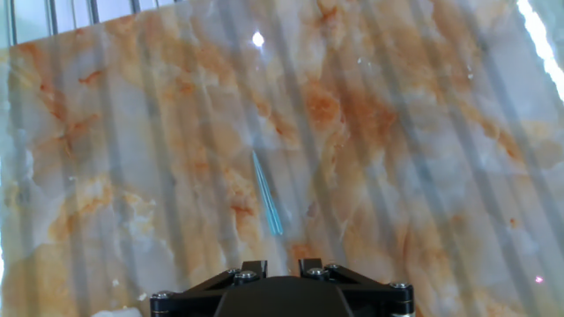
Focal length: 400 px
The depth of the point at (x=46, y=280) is 31.7 cm.
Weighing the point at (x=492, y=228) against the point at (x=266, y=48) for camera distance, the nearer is the point at (x=492, y=228).
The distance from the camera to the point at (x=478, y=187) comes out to 30.6 cm.
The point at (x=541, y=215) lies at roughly 29.8 cm from the camera.
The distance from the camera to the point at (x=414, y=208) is 30.6 cm.
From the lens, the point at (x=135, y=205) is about 32.6 cm away.
